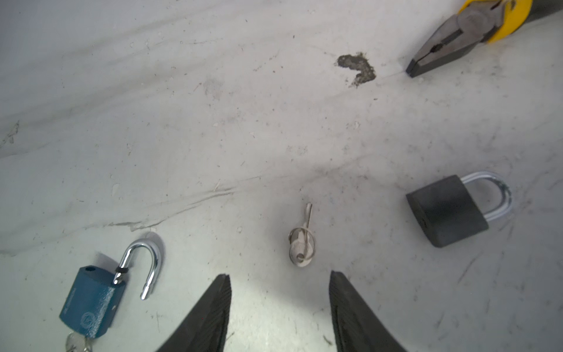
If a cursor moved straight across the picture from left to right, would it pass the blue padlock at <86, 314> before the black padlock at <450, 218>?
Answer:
Yes
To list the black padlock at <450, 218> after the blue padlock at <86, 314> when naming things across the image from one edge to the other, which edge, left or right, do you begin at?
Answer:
Left
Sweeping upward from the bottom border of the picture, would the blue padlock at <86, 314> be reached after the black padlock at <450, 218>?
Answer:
No
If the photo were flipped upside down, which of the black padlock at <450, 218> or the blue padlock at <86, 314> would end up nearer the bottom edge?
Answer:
The black padlock
